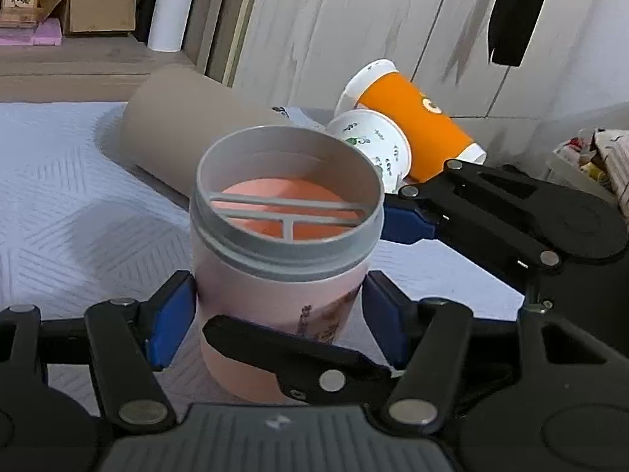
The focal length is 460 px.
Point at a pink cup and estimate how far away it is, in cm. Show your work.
Position in the image: (284, 204)
Endpoints: (267, 326), (300, 129)
Apparent size = √((300 - 267)² + (326 - 129)²) = 200 px
Actual size ≈ 6.3 cm
Distance = focal length · actual size / apparent size = 460 · 6.3 / 200 = 14.5 cm
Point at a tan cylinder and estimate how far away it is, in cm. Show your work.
Position in the image: (178, 112)
Endpoints: (164, 182), (225, 86)
Apparent size = √((225 - 164)² + (182 - 86)²) = 114 px
Actual size ≈ 7.2 cm
Distance = focal length · actual size / apparent size = 460 · 7.2 / 114 = 29.1 cm
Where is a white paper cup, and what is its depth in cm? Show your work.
Position in the image: (373, 134)
Endpoints: (346, 112), (407, 173)
Apparent size = √((407 - 346)² + (173 - 112)²) = 86 px
Actual size ≈ 6.6 cm
Distance = focal length · actual size / apparent size = 460 · 6.6 / 86 = 35.3 cm
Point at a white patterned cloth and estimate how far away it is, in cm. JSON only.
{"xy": [21, 204], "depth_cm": 24.9}
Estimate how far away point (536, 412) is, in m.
0.053
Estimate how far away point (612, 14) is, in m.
1.044
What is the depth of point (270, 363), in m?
0.127
